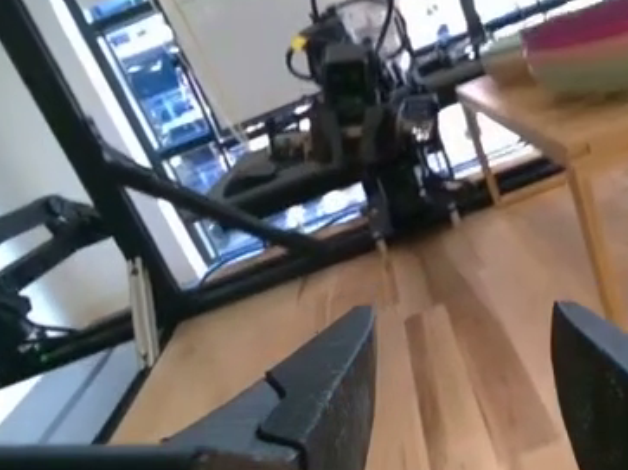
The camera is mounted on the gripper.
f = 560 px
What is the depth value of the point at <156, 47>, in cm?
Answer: Around 377.3 centimetres.
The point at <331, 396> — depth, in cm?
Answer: The camera is 6.8 centimetres from the point at <331, 396>.
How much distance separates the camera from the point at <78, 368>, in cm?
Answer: Looks like 88.5 centimetres.
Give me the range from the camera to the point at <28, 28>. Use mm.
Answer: Depth: 719 millimetres.
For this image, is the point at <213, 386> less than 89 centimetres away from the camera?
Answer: yes
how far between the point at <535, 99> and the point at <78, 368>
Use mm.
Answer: Looks like 746 millimetres.
